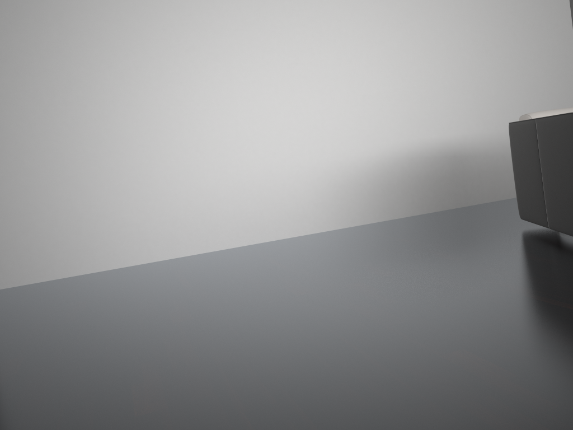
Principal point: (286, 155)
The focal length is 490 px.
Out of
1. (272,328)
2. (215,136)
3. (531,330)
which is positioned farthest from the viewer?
(215,136)

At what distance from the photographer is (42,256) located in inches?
124

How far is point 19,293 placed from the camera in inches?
114

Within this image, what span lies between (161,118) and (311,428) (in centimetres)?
267

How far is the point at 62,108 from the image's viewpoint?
3.23 m

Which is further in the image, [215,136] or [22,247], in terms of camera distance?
[215,136]

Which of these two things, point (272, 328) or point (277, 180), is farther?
point (277, 180)

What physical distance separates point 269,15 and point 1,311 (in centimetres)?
260

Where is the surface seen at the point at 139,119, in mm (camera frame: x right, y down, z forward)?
(-1015, -250, 3392)

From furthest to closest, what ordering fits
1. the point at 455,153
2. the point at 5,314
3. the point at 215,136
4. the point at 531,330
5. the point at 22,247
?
the point at 455,153 > the point at 215,136 > the point at 22,247 > the point at 5,314 > the point at 531,330

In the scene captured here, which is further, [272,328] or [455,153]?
[455,153]

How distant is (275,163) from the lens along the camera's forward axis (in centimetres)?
371

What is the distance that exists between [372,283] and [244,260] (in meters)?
1.10

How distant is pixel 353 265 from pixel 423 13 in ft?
8.40

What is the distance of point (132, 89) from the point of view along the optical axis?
3.38 metres

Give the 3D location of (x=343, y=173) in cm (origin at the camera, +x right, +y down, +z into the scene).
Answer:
(45, 14, 390)

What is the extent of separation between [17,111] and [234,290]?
1898 mm

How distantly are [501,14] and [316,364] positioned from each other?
4078 mm

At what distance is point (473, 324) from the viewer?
1.59 meters

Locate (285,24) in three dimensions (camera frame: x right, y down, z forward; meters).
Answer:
(-0.01, -1.01, 3.79)

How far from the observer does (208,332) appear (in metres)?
1.81

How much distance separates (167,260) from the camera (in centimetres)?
338

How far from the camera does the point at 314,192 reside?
12.5 ft
